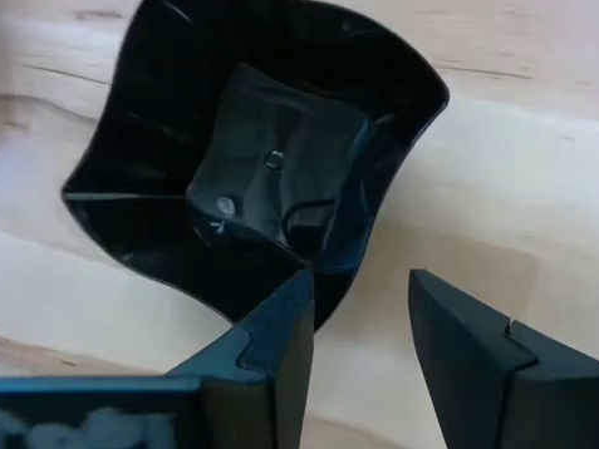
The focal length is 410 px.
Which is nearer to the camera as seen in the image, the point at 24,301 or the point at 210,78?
the point at 210,78

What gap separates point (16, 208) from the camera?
0.178m

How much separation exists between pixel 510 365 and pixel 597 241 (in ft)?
0.263

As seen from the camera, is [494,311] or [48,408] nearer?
[48,408]

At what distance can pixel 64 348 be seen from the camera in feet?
0.572

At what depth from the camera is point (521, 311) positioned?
0.121m

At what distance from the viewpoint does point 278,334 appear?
0.071 meters

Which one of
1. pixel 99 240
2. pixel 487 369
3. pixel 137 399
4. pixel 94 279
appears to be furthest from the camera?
pixel 94 279

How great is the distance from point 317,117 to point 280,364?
9.4 cm

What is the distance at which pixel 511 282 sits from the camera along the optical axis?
122 millimetres

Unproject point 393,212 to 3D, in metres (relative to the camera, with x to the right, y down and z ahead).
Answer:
(0.031, -0.004, 0.132)

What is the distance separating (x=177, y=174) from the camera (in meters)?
0.146

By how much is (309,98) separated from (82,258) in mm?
111

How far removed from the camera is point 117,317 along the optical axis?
0.166 metres

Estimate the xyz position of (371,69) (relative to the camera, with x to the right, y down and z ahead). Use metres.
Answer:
(0.021, -0.044, 0.115)

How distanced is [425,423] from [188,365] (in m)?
0.101

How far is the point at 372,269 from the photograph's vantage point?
0.135 meters

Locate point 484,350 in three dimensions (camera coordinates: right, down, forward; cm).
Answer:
(3.1, 2.1, 6.6)

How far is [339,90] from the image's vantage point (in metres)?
0.129

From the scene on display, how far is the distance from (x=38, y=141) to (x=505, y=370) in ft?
0.612

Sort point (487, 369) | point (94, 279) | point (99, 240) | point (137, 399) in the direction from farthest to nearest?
point (94, 279) > point (99, 240) > point (487, 369) > point (137, 399)

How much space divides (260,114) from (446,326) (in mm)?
95
